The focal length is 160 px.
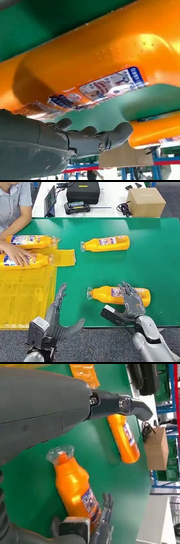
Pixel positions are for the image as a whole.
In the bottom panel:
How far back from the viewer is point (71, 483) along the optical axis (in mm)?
349

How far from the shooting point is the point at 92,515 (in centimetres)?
37.3

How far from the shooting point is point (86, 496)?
36.6 centimetres

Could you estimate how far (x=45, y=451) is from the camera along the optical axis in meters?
0.364

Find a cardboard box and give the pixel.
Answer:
(156,448)

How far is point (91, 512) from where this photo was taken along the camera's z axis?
14.59 inches

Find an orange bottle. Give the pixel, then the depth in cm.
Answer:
(76,488), 35.1 cm

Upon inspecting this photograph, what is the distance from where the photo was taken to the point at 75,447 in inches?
17.43
